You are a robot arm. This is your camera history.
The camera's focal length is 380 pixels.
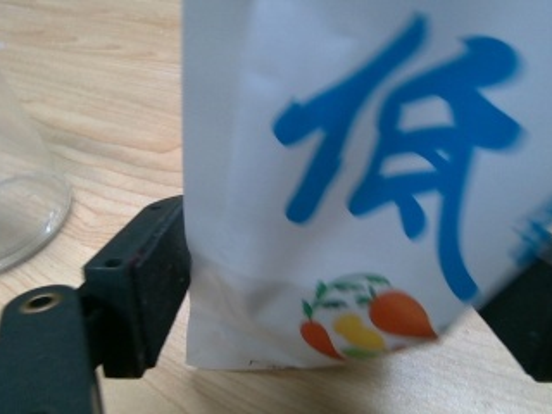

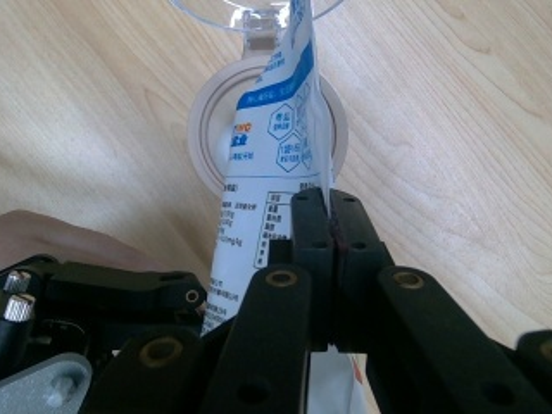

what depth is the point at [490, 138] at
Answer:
The point at [490, 138] is at a depth of 28.2 cm.
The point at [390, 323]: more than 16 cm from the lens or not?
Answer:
nope
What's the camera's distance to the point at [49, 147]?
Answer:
The camera is separated from the point at [49, 147] by 27.4 cm.
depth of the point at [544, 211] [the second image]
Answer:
The picture puts the point at [544, 211] at a depth of 28.3 cm.
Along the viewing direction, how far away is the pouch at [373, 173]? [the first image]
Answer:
The pouch at [373, 173] appears at a camera distance of 5.8 cm.
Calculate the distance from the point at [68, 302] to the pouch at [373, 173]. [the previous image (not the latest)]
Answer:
The Euclidean distance from the point at [68, 302] to the pouch at [373, 173] measures 5.5 cm.
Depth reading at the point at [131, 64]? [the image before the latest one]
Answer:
The distance between the camera and the point at [131, 64] comes out to 30.9 cm.
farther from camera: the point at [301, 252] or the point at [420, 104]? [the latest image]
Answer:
Comparing how far the point at [301, 252] and the point at [420, 104] are from the camera, the farther is the point at [420, 104].
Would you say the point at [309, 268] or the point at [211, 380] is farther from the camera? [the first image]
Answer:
Of the point at [309, 268] and the point at [211, 380], the camera is farther from the point at [211, 380].
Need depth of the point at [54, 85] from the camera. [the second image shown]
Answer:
The picture puts the point at [54, 85] at a depth of 27.4 cm.
